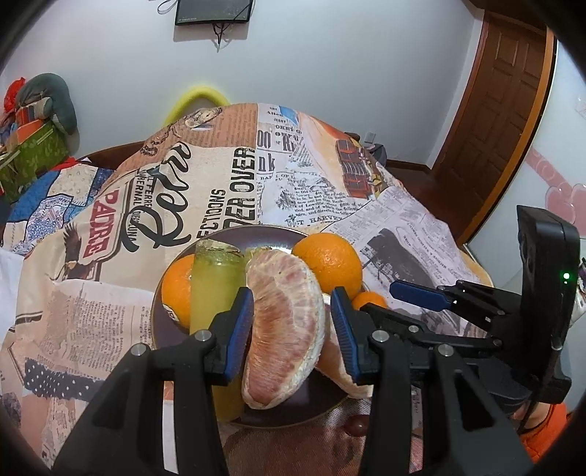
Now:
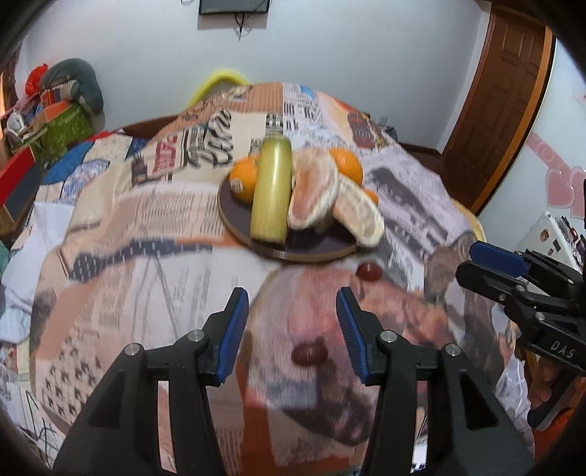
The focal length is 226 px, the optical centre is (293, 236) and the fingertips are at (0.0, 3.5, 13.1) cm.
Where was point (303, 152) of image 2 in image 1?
[267, 259]
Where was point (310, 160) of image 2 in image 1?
[277, 284]
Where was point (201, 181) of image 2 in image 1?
[132, 284]
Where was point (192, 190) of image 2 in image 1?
[121, 301]
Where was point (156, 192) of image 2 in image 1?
[83, 296]
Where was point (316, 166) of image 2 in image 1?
[287, 303]
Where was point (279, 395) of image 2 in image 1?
out of view
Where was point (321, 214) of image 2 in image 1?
[294, 390]
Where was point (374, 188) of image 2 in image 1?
[375, 275]
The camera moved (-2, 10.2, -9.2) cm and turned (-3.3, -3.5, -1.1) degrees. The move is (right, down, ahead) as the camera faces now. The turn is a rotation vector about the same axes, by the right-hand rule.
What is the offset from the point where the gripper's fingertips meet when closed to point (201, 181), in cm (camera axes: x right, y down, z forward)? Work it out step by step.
Same point in image 1: (132, 284)
Lens distortion: too large to triangulate
Depth ≈ 27.4 cm
Right of the camera ≈ -12.2 cm
Down from the camera ≈ -7.2 cm
Offset = (right, down, depth) - fingertips = (-12.2, -7.2, 27.4) - (0.0, 3.5, 13.1) = (-12.2, -10.7, 14.3) cm
Is that point where the fingertips would close? no
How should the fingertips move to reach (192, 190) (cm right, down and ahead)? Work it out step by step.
Same point in image 1: (121, 301)
Lens distortion: too large to triangulate
Depth ≈ 25.7 cm
Right of the camera ≈ -12.6 cm
Down from the camera ≈ -5.7 cm
Offset = (right, down, depth) - fingertips = (-12.6, -5.7, 25.7) - (0.0, 3.5, 13.1) = (-12.6, -9.2, 12.6) cm
Is that point where the fingertips would close? no
